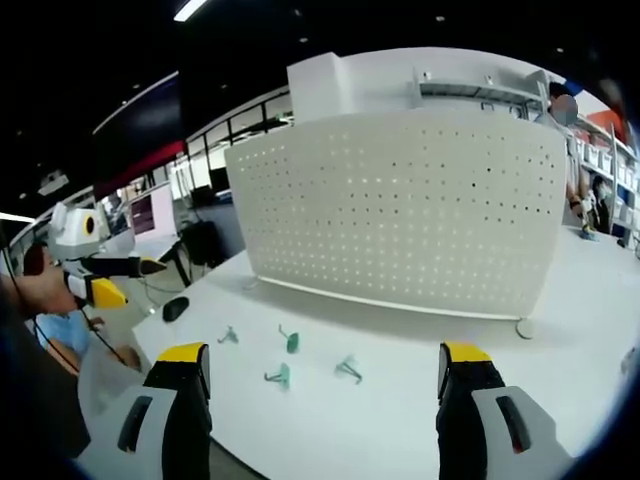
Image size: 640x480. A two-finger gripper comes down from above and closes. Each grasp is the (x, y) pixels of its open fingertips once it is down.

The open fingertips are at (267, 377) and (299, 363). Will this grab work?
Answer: Yes

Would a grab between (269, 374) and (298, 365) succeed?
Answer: Yes

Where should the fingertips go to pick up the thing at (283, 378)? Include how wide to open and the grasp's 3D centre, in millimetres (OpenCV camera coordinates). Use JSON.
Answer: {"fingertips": [[265, 375], [303, 367]], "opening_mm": 67, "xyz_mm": [-65, 203, 301]}

